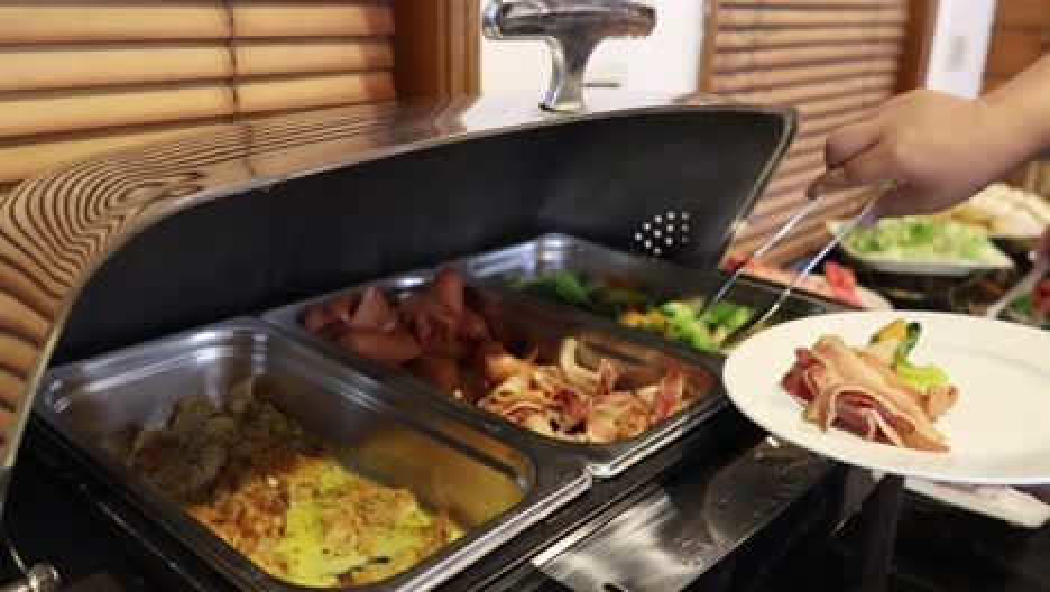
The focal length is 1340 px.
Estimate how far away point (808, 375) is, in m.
0.789
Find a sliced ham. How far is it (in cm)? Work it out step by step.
Position in the image: (864, 395)
Edge pixels: (793, 366), (943, 436)
Size in the image = √((943 - 793)² + (436 - 366)²) = 166 px
True size ≈ 9.5 cm
Distance = focal length × true size / size in the image = 1340 × 9.5 / 166 = 76.7 cm
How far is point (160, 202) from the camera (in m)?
0.639
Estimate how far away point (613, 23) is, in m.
0.854
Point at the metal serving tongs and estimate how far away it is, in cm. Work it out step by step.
Position in the image: (799, 274)
Edge pixels: (698, 315), (896, 182)
Size in the image = √((896 - 698)² + (315 - 182)²) = 239 px
True size ≈ 17.2 cm
Distance = focal length × true size / size in the image = 1340 × 17.2 / 239 = 96.4 cm
